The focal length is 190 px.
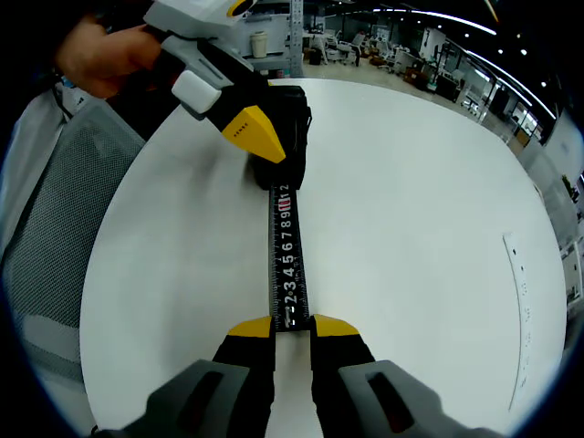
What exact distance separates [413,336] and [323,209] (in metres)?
0.14

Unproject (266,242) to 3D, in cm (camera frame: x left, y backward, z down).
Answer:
(2.4, -15.8, 1.4)

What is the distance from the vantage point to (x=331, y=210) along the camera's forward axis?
0.572 feet

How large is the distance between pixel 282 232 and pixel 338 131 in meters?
0.18

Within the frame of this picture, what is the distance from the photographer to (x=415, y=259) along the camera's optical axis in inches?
5.89

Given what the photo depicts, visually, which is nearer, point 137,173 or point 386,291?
point 386,291

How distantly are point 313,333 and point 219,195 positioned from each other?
0.501 feet

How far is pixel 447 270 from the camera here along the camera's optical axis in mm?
142

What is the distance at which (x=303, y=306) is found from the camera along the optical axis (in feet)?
0.38

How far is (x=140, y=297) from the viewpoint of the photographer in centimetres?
12.6

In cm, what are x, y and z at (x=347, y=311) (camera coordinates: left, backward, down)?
(-3.8, -13.0, 6.4)

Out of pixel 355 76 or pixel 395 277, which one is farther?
pixel 355 76

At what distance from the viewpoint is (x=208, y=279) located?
14.0cm

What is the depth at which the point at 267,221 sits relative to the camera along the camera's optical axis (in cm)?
16.8

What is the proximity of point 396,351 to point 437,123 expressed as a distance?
0.45 m

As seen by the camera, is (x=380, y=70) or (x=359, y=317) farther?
(x=380, y=70)

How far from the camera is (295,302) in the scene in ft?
0.38

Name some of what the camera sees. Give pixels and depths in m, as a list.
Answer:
- black tape measure case (294, 119): 0.134 m
- blade (286, 246): 0.138 m
